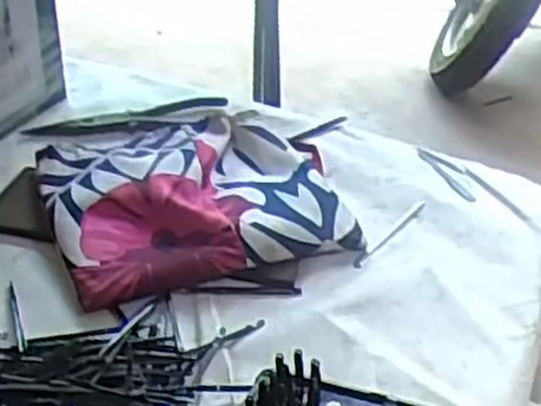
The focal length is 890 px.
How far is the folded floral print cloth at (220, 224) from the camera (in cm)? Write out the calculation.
Edge pixels: (56, 244), (328, 182)
True span ≈ 23.0 cm
Span in the image = sqrt((328 - 56)^2 + (244 - 182)^2) = 279 px
Distance = focal length * true span / span in the image = 890 * 23.0 / 279 = 73.4 cm
